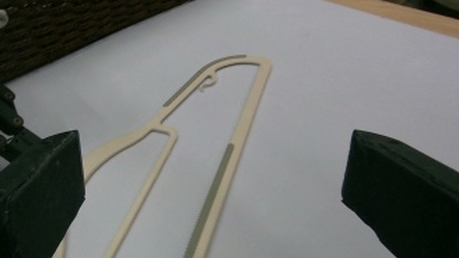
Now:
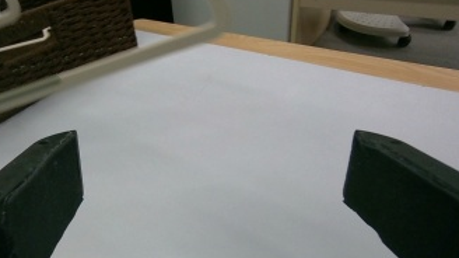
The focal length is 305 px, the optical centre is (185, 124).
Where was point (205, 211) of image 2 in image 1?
[313, 191]
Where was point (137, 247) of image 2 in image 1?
[233, 220]
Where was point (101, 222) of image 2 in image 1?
[188, 182]
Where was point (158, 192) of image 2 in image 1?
[254, 160]
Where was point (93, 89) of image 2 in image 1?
[169, 29]
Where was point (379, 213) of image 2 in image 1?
on the gripper
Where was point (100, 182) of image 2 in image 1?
[184, 137]
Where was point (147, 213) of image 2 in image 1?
[242, 182]
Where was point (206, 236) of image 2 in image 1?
[316, 222]
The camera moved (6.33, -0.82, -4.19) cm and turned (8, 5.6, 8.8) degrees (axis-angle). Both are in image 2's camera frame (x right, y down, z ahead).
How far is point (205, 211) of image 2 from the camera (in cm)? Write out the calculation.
Match in image 1: (313, 191)
Lens distortion: small
With the camera's turn undone = (313, 191) rotated by (-8, -5.6, -8.8) degrees = (295, 215)
Disparity in x = 295 - 205 = 90 px
Pixels from centre = 295 - 185 = 110 px
Depth = (focal length * move right - pixels from centre * move ahead) / disparity = (305 * 6.33 - 110 * (-4.19)) / 90 = (1930.65 - (-460.9)) / 90 = 2391.55 / 90 = 26.6 cm
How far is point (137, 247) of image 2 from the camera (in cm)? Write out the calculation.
Match in image 1: (233, 220)
Lens distortion: small
With the camera's turn undone = (233, 220) rotated by (-8, -5.6, -8.8) degrees = (223, 261)
Disparity in x = 223 - 137 = 86 px
Pixels from centre = 223 - 185 = 38 px
Depth = (focal length * move right - pixels from centre * move ahead) / disparity = (305 * 6.33 - 38 * (-4.19)) / 86 = (1930.65 - (-159.22)) / 86 = 2089.87 / 86 = 24.3 cm
